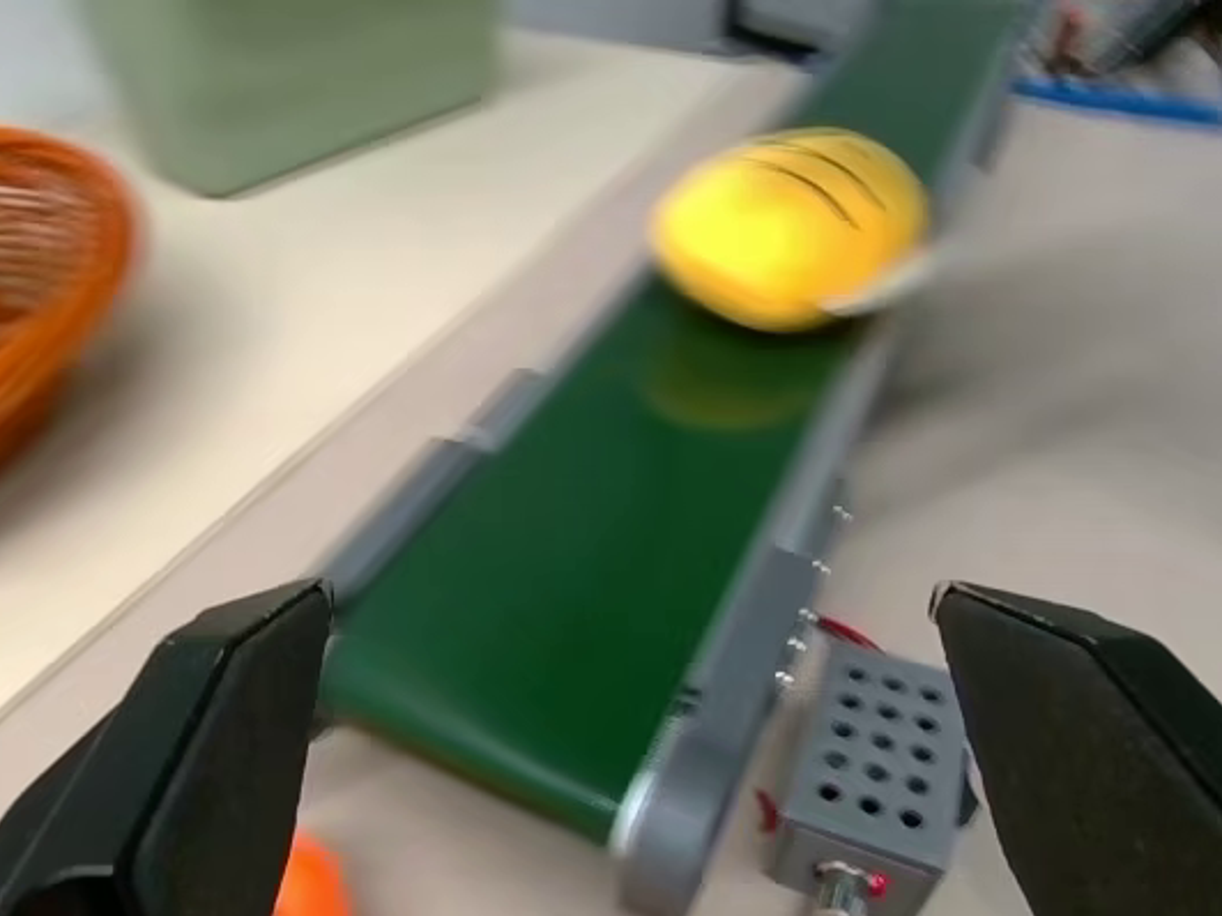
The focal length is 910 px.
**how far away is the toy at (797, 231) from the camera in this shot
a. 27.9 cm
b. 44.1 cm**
a. 27.9 cm

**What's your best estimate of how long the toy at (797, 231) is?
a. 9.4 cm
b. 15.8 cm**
a. 9.4 cm

